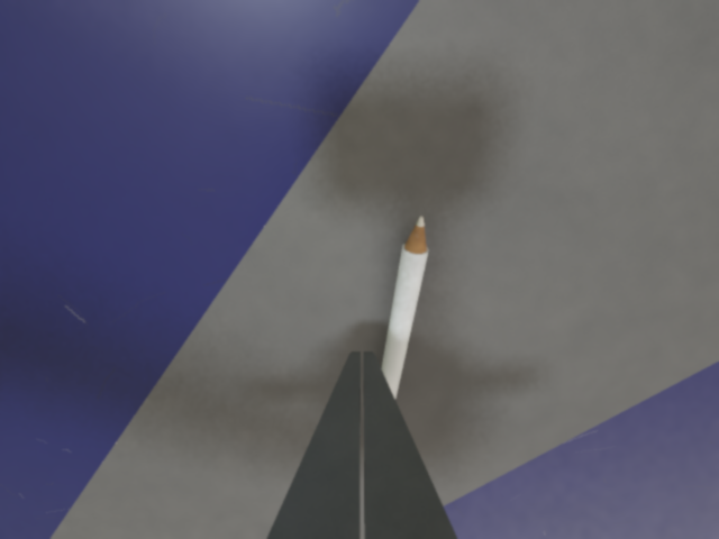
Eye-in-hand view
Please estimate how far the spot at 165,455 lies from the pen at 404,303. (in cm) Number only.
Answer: 16.6
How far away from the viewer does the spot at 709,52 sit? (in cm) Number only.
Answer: 9.0
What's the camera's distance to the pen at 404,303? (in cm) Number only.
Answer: 12.3
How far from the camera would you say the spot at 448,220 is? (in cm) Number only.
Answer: 11.5
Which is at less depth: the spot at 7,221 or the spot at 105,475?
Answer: spot at 7,221
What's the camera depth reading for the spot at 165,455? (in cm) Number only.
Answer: 18.8
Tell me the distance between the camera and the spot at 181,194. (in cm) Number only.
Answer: 10.6
